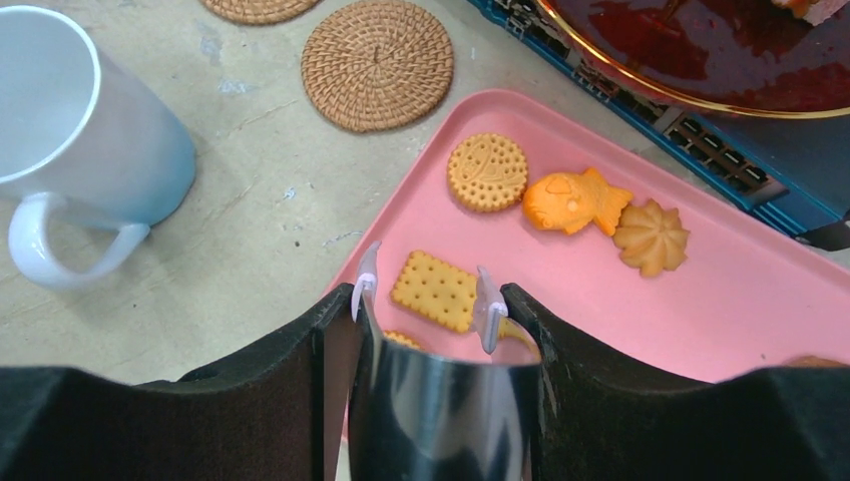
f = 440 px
Input: What are the coordinates, in mm, of the round cookie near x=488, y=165 in a camera-centered frame with axes x right, y down, z forward?
Output: 32, -48, 254
Input: Estimate the position of the white mug with respect to the gripper's fingertips: three numbers x, y, z in mm, camera axes x right, y down, z forward.
Output: -146, -61, 39
Input: With x right, y down, z forward as the camera axes, give the position of the fish pastry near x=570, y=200 relative to the gripper's fingertips in mm.
Output: 78, -41, 92
